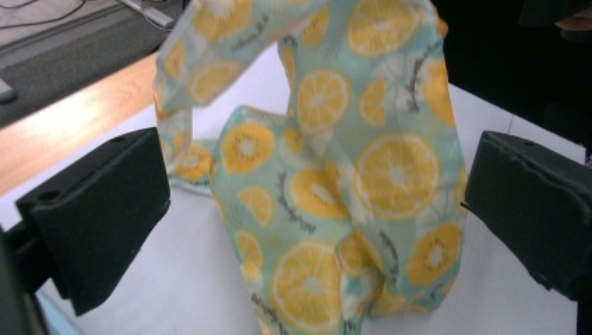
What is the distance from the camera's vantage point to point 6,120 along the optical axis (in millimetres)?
1064

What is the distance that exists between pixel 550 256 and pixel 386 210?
0.12 meters

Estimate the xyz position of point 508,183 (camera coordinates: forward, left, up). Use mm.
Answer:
(73, -51, -4)

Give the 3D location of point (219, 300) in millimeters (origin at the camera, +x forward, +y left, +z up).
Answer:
(253, 64, -112)

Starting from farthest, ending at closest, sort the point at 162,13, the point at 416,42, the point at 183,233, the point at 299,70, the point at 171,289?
the point at 162,13 > the point at 183,233 > the point at 171,289 > the point at 299,70 > the point at 416,42

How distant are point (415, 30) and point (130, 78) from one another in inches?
15.00

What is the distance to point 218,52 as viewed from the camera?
202 mm

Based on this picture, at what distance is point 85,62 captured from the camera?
130.2 centimetres

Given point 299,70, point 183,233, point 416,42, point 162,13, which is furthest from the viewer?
point 162,13

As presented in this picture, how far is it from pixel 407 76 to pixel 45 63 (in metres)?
1.59

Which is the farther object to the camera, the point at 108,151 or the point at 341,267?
the point at 341,267

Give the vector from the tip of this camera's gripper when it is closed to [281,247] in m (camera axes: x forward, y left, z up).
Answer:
(0.086, 0.014, -0.056)

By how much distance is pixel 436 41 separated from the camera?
0.18 meters

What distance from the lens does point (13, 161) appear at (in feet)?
1.04

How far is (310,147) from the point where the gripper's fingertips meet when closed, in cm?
11.7

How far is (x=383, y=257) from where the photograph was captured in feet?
0.62

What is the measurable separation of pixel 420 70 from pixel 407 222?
0.307ft

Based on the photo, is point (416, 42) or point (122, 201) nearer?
point (122, 201)

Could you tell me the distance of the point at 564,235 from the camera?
0.06 m

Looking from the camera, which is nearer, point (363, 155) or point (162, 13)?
point (363, 155)

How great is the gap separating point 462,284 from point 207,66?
30.4cm

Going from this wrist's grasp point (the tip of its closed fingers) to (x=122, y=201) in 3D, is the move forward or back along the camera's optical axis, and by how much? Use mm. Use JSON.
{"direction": "back", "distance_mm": 40}

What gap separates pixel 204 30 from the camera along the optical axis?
0.645ft

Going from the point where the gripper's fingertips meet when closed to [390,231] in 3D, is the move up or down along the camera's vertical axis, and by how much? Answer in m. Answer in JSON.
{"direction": "down", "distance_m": 0.044}

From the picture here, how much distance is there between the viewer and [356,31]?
19.5 centimetres

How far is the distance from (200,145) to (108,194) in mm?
274

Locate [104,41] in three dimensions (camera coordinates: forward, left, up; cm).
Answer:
(140.4, 89.8, 59.2)
